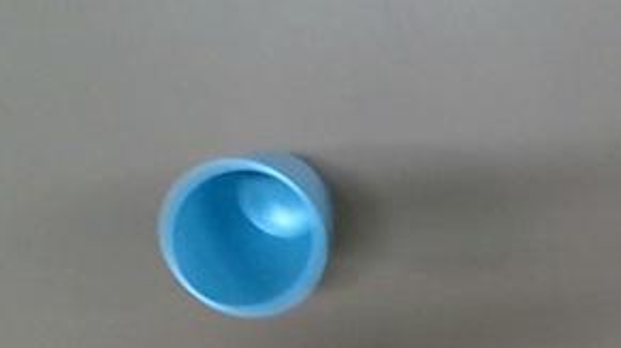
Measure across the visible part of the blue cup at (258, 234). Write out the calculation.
True span ≈ 8.7 cm
Edge pixels: (163, 250), (332, 223)
Span in the image = sqrt((332 - 163)^2 + (250 - 223)^2) = 171 px
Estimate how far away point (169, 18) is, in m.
0.47
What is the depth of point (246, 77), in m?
0.48
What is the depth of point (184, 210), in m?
0.43
